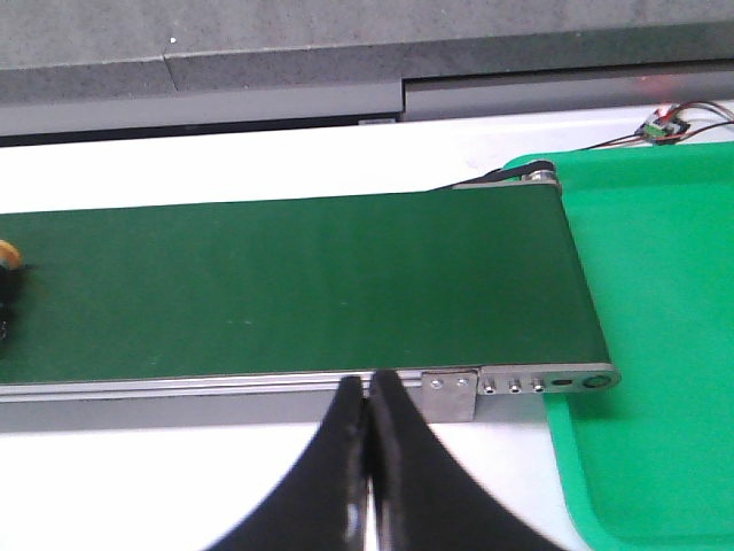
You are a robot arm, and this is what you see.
the green tray near column 658, row 343 lateral offset ... Right by 8.0 in.
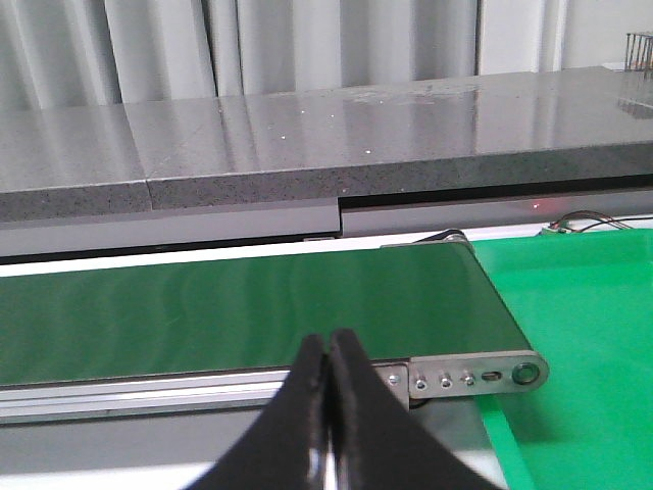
the belt near column 255, row 301 lateral offset ... Left by 2.2 in.
